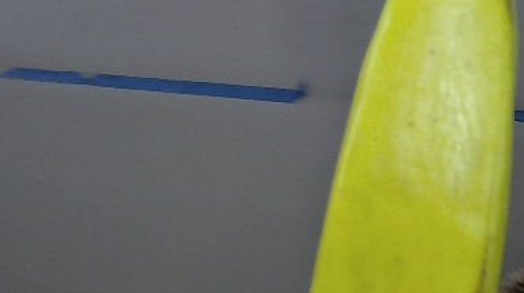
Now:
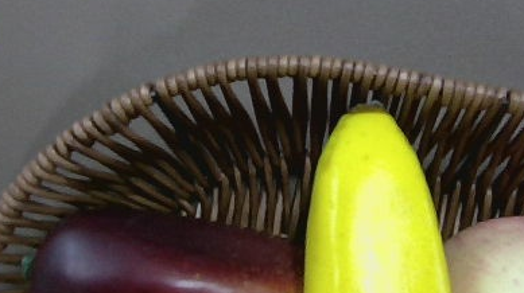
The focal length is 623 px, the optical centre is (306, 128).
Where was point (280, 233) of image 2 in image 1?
out of view
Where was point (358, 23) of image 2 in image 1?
out of view
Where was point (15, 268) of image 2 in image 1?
out of view
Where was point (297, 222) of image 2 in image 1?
out of view
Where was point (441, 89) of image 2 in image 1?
out of view
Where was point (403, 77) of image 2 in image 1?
out of view
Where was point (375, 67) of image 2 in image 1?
out of view
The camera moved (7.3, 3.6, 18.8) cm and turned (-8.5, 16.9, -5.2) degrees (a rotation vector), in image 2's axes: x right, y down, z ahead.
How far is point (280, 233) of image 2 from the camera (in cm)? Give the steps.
In image 1: out of view, so can't triangulate
Depth by eye ≈ 22.7 cm
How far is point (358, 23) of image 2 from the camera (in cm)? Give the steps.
In image 1: out of view, so can't triangulate
Depth by eye ≈ 23.4 cm
